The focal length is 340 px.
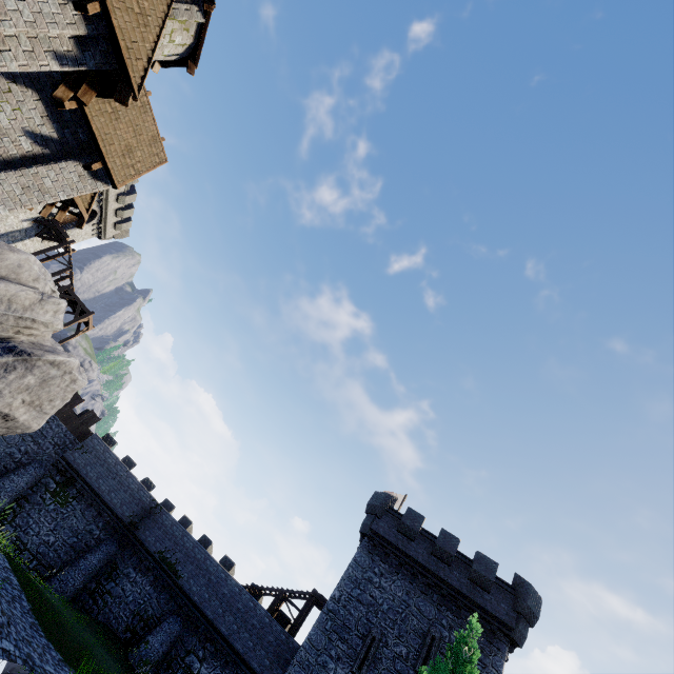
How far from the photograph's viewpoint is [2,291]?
5.85m

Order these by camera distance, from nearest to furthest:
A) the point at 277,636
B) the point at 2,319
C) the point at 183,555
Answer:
1. the point at 2,319
2. the point at 277,636
3. the point at 183,555

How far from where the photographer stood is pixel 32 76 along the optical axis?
8.93 meters

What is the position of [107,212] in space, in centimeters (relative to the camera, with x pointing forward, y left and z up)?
(3566, 2424, 1320)

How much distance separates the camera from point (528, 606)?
20094mm

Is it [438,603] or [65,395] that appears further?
[438,603]

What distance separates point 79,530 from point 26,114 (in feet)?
97.6

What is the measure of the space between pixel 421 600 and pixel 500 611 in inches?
182

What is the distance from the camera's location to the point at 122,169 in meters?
11.2

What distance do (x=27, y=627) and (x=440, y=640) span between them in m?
20.2

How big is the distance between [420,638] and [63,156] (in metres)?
28.2

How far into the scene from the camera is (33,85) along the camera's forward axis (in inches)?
355

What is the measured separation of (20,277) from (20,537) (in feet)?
96.1

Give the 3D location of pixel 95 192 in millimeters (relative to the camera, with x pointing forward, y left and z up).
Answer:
(11438, 8203, 4915)

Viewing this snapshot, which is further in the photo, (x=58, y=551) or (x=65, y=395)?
(x=58, y=551)

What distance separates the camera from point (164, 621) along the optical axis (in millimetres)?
22844

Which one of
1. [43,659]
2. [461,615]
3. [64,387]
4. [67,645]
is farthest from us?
[461,615]

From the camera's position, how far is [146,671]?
20844 mm

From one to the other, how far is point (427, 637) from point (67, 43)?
1145 inches

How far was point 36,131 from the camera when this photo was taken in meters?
9.36

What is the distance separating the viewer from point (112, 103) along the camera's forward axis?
35.1 feet

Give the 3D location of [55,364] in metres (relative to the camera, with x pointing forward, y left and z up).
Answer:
(6.64, 5.55, -0.55)

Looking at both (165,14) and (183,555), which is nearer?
(165,14)
